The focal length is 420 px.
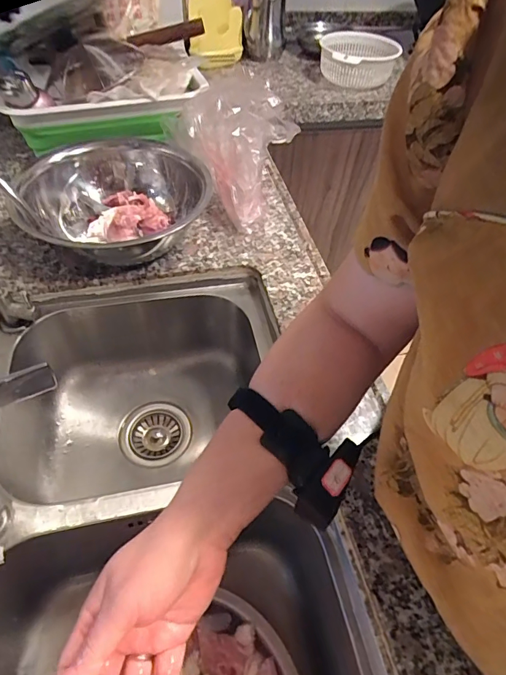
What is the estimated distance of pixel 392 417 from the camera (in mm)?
309

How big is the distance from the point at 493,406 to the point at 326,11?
5.690 ft

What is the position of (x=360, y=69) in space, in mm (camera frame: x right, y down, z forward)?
(283, -704, 1098)

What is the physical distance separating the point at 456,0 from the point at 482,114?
5.0cm

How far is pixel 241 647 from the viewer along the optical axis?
456 mm

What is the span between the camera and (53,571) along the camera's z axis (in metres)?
0.49

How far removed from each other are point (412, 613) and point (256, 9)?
141.9 cm

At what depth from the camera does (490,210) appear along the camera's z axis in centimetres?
18.3

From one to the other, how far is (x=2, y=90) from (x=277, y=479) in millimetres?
766

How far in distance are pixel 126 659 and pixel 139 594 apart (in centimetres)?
6.8

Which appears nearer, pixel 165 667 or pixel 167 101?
pixel 165 667

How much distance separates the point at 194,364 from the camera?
2.395 ft

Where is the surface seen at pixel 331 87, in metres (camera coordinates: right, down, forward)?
(0.213, -0.675, 1.129)

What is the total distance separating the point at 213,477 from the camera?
1.000 ft

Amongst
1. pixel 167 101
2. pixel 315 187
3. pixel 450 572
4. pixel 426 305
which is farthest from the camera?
pixel 315 187

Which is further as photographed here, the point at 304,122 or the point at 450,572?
the point at 304,122

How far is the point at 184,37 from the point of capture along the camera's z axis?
94.3cm

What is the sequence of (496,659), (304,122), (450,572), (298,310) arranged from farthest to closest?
(304,122) > (298,310) > (450,572) > (496,659)

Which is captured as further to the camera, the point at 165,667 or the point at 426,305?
the point at 165,667

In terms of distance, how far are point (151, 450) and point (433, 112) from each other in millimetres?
603

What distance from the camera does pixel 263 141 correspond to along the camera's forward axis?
0.66m

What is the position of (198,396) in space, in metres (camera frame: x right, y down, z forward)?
(-0.091, 0.099, 0.696)

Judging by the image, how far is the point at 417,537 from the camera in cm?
28.3
